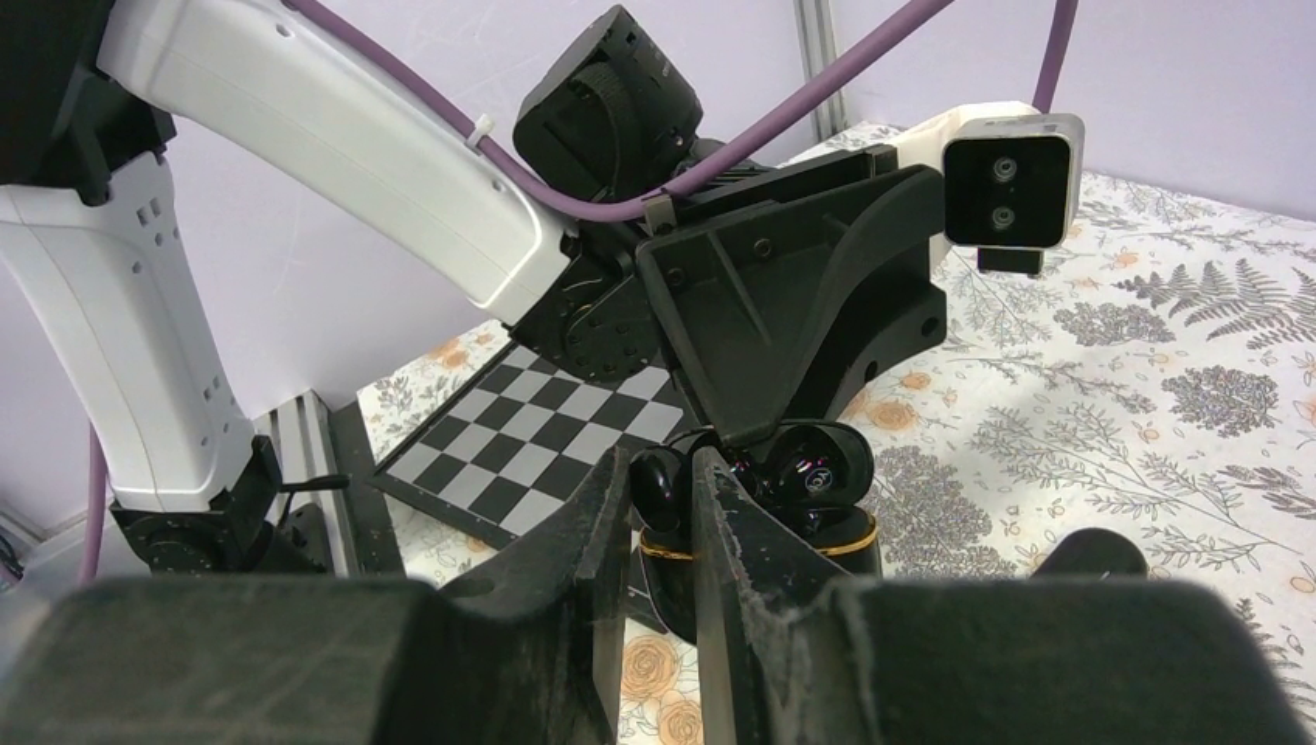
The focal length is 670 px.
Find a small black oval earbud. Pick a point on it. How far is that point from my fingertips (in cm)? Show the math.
Where the fingertips would meet: pixel (660, 463), depth: about 14.9 cm
Small black oval earbud: pixel (660, 489), depth: about 14.2 cm
Ahead = object depth - fingertip depth = 14.2 - 14.9 = -0.7 cm
Right of the fingertips: about 0.0 cm
Down from the fingertips: about 0.5 cm
Straight-line distance = sqrt(ahead^2 + right^2 + down^2) = sqrt((-0.7)^2 + 0.0^2 + 0.5^2) = 0.9 cm
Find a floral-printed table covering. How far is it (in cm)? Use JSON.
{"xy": [1108, 404], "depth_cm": 42.8}
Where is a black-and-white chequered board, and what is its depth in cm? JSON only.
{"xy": [491, 464], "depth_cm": 52.4}
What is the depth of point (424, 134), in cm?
27.1
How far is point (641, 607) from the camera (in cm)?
38.8
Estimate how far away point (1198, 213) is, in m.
0.55
